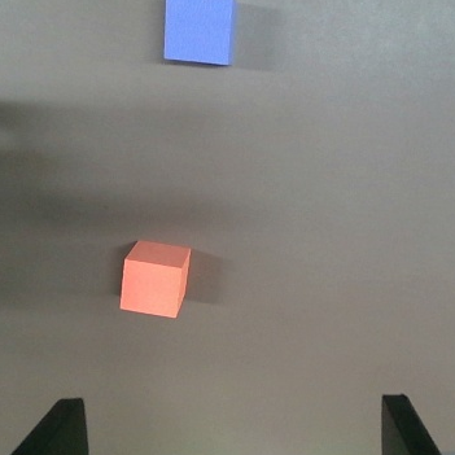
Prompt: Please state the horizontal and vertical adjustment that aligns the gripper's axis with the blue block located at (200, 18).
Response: left by 0.046 metres, up by 0.207 metres

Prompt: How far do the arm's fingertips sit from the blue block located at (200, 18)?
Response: 0.375 metres

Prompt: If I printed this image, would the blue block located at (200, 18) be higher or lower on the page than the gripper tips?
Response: higher

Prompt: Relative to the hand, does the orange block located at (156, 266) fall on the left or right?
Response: left

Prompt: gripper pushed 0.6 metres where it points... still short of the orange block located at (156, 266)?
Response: no

